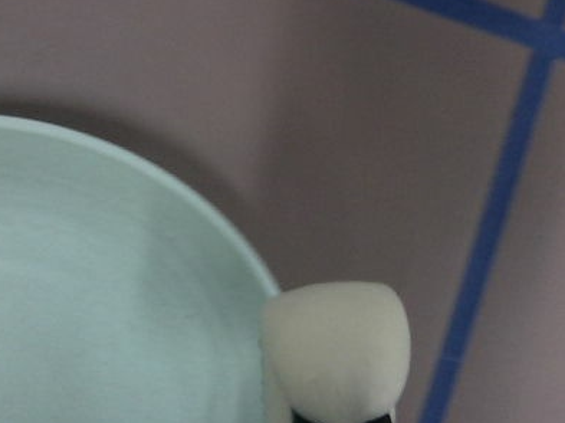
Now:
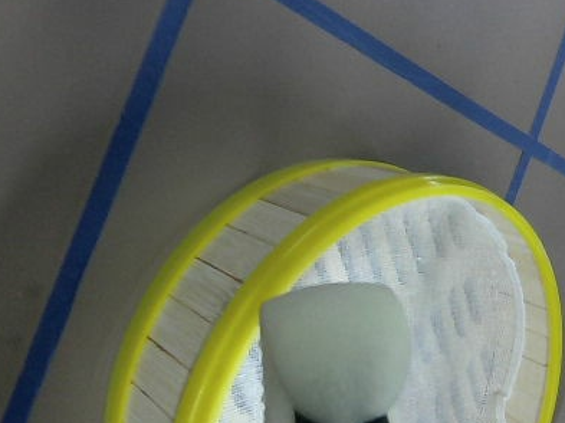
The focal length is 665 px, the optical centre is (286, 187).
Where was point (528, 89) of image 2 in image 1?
out of view
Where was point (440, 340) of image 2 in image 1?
out of view
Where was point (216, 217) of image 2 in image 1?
out of view
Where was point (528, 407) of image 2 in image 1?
out of view
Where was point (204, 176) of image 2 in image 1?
out of view
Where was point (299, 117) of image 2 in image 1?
out of view
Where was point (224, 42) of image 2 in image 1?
out of view
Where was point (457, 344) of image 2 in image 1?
out of view
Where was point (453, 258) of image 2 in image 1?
out of view
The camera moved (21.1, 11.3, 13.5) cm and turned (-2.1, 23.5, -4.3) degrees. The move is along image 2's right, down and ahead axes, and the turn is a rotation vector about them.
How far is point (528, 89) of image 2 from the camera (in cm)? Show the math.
Match in image 1: out of view, so can't triangulate
Depth ≈ 39.5 cm
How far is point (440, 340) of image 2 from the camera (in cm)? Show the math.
Match in image 1: out of view, so can't triangulate
Depth ≈ 34.9 cm
